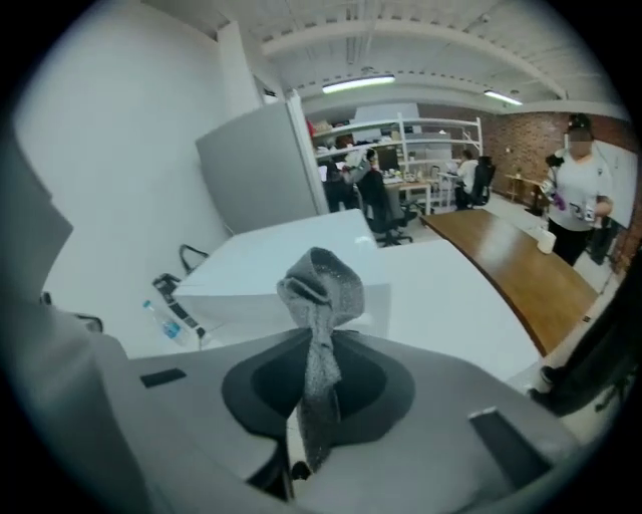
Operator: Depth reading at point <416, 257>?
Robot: approximately 56.4 cm
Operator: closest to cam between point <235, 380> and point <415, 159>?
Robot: point <235, 380>
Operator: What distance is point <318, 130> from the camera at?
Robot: approximately 240.5 cm
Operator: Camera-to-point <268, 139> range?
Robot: approximately 56.8 cm
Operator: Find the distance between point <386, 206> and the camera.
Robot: approximately 147.6 cm
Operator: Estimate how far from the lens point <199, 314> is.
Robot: approximately 29.4 cm
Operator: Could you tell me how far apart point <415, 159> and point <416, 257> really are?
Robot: approximately 326.1 cm
